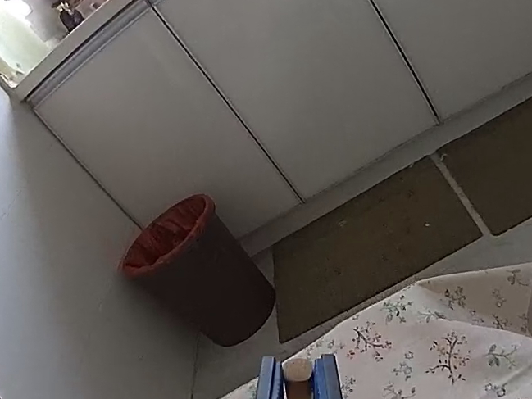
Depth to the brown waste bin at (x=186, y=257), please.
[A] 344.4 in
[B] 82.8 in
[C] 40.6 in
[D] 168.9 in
[C] 40.6 in
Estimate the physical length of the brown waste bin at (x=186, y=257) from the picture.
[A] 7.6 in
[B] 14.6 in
[B] 14.6 in
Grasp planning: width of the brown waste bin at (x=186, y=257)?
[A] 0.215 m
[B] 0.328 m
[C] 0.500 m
[A] 0.215 m
